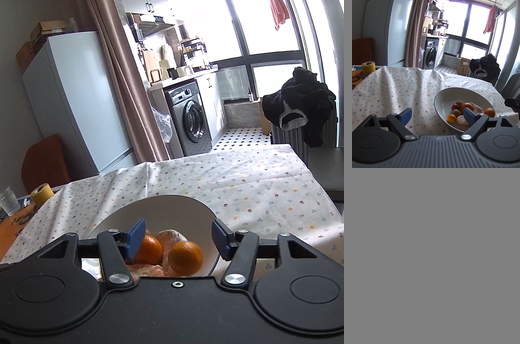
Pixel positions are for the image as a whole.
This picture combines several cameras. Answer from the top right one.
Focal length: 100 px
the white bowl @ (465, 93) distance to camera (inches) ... 14
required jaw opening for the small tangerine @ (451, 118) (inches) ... 1
